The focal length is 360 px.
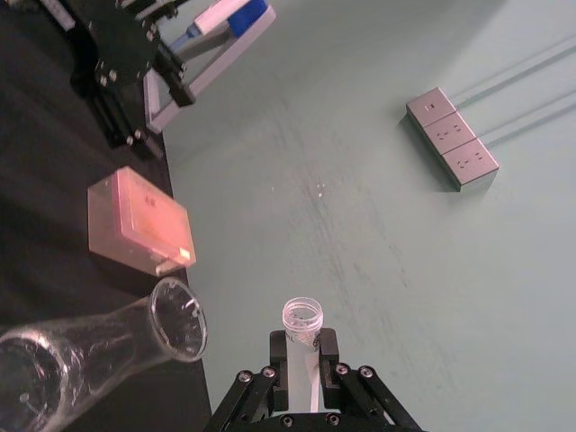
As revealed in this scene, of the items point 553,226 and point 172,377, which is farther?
point 553,226

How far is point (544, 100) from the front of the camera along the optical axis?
77.4cm

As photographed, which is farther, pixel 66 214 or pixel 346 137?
pixel 346 137

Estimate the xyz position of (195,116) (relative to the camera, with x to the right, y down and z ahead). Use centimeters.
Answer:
(-29.0, -31.9, 112.7)

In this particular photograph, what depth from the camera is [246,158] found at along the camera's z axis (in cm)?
99.2

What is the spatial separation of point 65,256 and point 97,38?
0.657 ft

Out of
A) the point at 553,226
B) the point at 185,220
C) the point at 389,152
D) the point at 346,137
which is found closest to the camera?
the point at 185,220

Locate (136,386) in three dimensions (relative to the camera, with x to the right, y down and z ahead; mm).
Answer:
(-148, 168, 347)

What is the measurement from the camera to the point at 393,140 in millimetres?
862

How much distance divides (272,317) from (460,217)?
462 millimetres

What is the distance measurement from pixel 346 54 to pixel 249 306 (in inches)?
29.31

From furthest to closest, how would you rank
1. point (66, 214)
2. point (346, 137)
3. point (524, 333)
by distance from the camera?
point (346, 137)
point (524, 333)
point (66, 214)

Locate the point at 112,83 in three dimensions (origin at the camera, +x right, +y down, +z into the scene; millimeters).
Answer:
(-120, -92, 243)

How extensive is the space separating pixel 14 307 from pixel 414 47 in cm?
101.3

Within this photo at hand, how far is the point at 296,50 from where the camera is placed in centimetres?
108.0

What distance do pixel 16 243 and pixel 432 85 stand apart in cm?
90.4

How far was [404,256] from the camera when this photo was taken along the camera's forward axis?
75.5cm

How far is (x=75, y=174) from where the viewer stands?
38.3cm

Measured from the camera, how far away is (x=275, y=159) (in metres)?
0.96

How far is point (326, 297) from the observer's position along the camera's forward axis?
30.67 inches

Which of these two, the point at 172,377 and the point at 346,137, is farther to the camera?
the point at 346,137

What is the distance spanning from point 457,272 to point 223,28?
0.63 m

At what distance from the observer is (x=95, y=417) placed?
0.966ft
